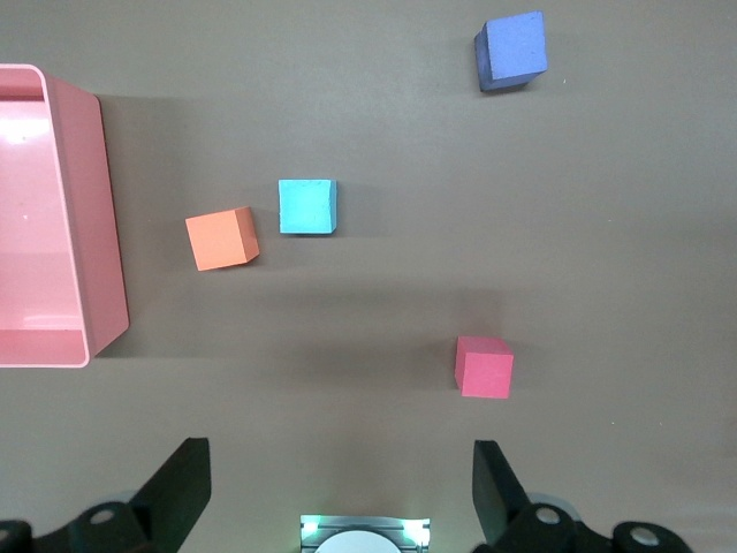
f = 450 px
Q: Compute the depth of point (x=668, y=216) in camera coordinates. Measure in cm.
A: 55.8 cm
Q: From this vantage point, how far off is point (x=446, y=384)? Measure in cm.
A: 61.6 cm
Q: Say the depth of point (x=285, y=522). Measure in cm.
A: 67.3 cm
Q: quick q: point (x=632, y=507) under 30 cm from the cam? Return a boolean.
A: false
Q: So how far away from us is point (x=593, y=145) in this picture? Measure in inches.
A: 21.3 in
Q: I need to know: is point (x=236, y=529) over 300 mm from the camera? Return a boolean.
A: true
